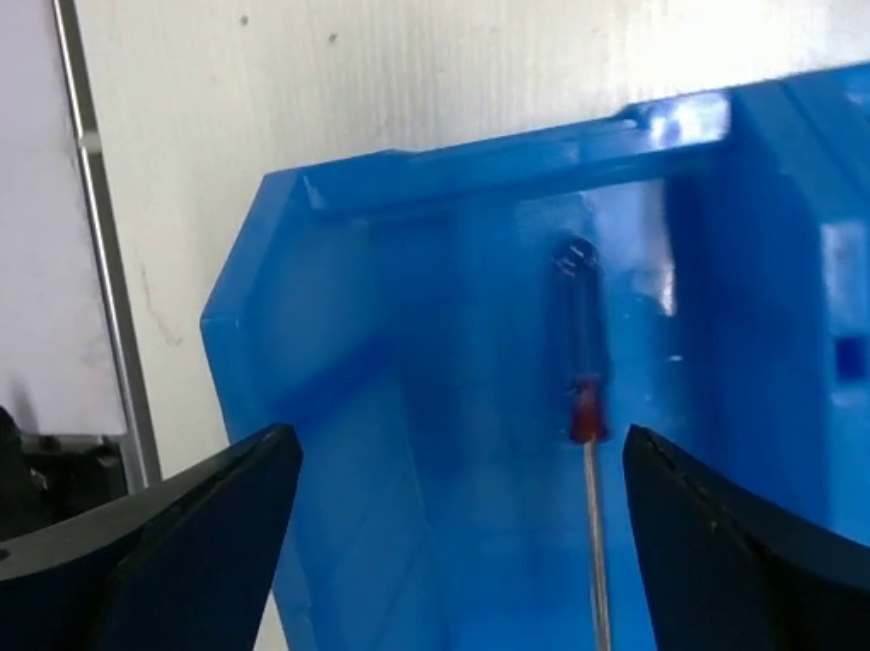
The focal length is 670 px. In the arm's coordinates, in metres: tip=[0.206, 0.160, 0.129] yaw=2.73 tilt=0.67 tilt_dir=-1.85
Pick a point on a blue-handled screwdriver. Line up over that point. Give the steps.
Blue-handled screwdriver: pixel (584, 350)
Going straight down, the gripper lands at: (503, 343)
Error right in the image ≈ 0.031 m
Error up in the image ≈ -0.002 m
Image right, in the arm's axes = (cos(yaw), sin(yaw)) = (cos(2.73), sin(2.73)) = (-0.916, 0.400)
Image up, in the arm's axes = (-sin(yaw), cos(yaw)) = (-0.400, -0.916)
Move = error right × image right + error up × image up = 0.031 × (-0.916, 0.400) + (-0.002) × (-0.400, -0.916) = (-0.028, 0.014) m
Target = tip + move = (0.206, 0.160) + (-0.028, 0.014) = (0.178, 0.174) m
Length of the move = √((-0.028)² + 0.014²) = 0.031 m
Lined up before the move (within 0.02 m)? 0.031 ≥ 0.02, so no
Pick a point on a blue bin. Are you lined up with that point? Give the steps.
Blue bin: pixel (379, 316)
Going straight down, the gripper lands at: (503, 343)
Error right in the image ≈ -0.047 m
Error up in the image ≈ 0.011 m
Image right, in the arm's axes = (cos(yaw), sin(yaw)) = (cos(2.73), sin(2.73)) = (-0.916, 0.400)
Image up, in the arm's axes = (-sin(yaw), cos(yaw)) = (-0.400, -0.916)
Move = error right × image right + error up × image up = -0.047 × (-0.916, 0.400) + 0.011 × (-0.400, -0.916) = (0.039, -0.029) m
Target = tip + move = (0.206, 0.160) + (0.039, -0.029) = (0.245, 0.131) m
Length of the move = √(0.039² + (-0.029)²) = 0.049 m
Lined up (within 0.02 m)? 0.049 ≥ 0.02, so no
